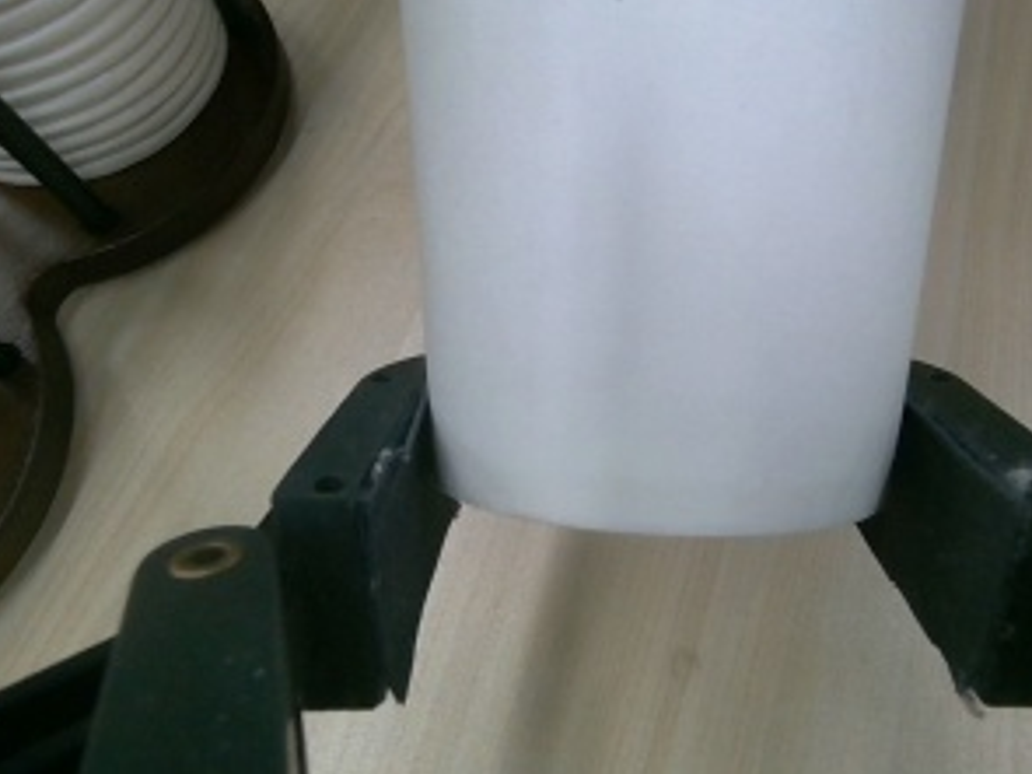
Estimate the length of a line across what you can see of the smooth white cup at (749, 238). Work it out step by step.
Actual span: about 4.9 cm
Opposite edges: (425, 238), (925, 238)
Span in the image = 925 - 425 = 500 px
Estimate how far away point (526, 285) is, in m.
0.069
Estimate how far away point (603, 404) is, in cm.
7.0
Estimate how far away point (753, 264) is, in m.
0.066
